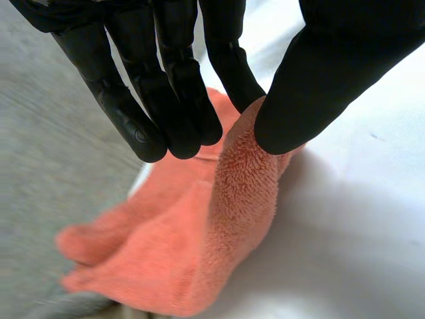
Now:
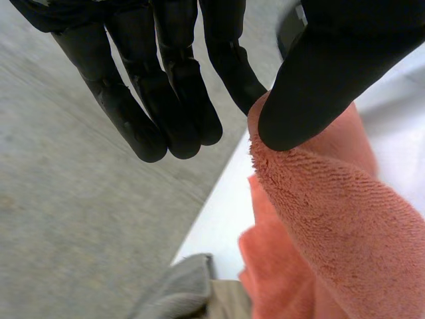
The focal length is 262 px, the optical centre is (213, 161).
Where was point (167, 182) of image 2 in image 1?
[92, 146]
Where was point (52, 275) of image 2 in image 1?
out of view
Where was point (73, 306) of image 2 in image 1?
out of view
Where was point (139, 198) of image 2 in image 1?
[56, 166]
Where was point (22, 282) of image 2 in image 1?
out of view
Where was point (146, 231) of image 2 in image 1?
[69, 205]
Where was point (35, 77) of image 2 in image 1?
out of view
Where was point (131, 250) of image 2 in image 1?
[51, 228]
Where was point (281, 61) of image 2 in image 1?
hidden
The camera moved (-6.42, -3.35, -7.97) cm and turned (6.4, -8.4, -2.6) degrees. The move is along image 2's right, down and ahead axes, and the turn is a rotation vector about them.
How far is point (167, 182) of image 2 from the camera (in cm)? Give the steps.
Same point in image 1: (92, 146)
Lens distortion: small
With the camera's turn undone = (92, 146) rotated by (-6.4, 8.4, 2.6) degrees = (136, 171)
Parallax in x = 136 − 167 = -31 px
Pixels from centre = 136 − 213 = -77 px
Depth = (focal length × move right − pixels from centre × move ahead) / parallax = (262 × (-6.42) − (-77) × (-7.97)) / (-31) = (-1682.04 − 613.69) / (-31) = -2295.73 / (-31) = 74.1 cm
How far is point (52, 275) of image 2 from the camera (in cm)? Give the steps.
Same point in image 1: out of view, so can't triangulate
Depth ≈ 58.5 cm
